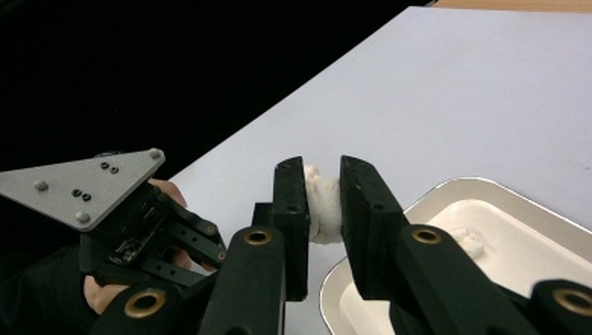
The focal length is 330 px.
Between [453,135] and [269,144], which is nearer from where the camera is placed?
[453,135]

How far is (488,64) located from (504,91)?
0.055 meters

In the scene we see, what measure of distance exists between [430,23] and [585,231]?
1.243ft

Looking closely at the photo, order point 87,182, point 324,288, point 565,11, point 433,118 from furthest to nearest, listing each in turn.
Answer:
1. point 565,11
2. point 433,118
3. point 324,288
4. point 87,182

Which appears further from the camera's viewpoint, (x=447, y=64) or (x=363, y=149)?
(x=447, y=64)

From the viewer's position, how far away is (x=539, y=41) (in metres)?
0.331

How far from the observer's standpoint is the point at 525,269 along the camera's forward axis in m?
0.196

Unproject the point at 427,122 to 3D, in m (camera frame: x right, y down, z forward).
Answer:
(0.131, -0.046, 0.329)

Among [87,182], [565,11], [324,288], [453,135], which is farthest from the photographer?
[565,11]

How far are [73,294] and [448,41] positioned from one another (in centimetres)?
48.9

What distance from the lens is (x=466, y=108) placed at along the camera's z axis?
1.036ft

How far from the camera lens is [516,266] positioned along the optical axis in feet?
0.655

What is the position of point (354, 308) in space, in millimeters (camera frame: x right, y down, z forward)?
(41, 98, 231)

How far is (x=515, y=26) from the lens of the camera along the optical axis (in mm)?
367

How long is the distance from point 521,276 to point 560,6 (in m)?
0.353

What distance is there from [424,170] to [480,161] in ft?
0.143

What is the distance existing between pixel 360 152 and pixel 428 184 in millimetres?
90

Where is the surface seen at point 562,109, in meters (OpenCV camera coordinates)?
(0.212, -0.046, 0.262)

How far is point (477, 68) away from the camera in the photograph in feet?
1.144

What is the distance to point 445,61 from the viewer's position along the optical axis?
0.386 m

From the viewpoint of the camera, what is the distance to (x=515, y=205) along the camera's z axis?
0.705 feet

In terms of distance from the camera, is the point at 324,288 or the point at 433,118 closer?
the point at 324,288

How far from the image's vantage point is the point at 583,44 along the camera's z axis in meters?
0.299
